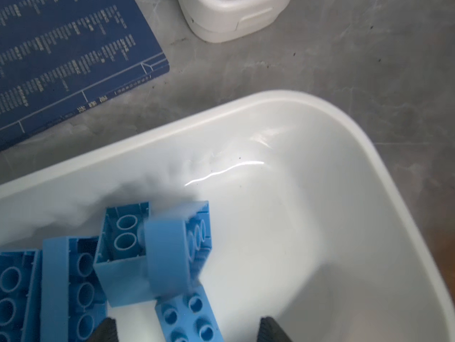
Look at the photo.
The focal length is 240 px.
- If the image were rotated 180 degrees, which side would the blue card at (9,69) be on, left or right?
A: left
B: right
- B
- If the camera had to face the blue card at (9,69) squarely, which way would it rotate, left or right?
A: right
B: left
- B
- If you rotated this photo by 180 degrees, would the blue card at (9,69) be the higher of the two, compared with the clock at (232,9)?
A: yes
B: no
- A
